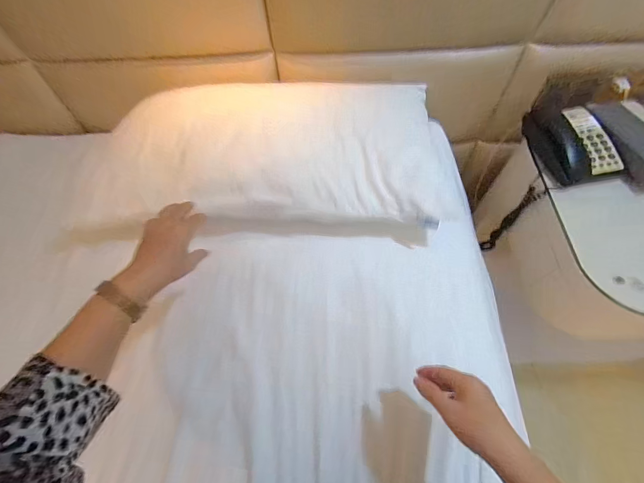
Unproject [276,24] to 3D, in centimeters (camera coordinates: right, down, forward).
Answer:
(-11.1, -52.9, 73.2)

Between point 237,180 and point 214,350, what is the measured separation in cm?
32.8

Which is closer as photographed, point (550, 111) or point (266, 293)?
point (266, 293)

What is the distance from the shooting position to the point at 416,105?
74.1cm

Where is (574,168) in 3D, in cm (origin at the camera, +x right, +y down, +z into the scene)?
(55.8, -16.1, 66.5)

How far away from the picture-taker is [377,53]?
2.765 ft

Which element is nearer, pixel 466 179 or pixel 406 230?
pixel 406 230

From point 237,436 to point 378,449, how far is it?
0.235 m

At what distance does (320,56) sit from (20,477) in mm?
939

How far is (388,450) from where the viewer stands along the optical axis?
0.496 meters

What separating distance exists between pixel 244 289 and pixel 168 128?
36.5 cm

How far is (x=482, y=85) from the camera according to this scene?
2.785 ft

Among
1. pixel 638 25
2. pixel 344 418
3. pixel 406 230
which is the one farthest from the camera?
pixel 638 25

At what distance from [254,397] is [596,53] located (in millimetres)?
1106

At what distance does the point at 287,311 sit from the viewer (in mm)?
597

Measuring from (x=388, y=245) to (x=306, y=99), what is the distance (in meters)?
0.383

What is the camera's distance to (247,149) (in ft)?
1.894

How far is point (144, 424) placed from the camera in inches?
20.13

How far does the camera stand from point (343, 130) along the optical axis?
24.45 inches

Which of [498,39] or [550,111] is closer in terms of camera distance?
[550,111]

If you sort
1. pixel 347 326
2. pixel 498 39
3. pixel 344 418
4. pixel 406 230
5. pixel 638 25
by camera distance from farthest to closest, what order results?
pixel 638 25 > pixel 498 39 > pixel 406 230 > pixel 347 326 > pixel 344 418

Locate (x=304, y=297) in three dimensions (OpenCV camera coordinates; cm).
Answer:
(-3.6, 11.3, 60.5)

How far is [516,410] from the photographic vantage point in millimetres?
530
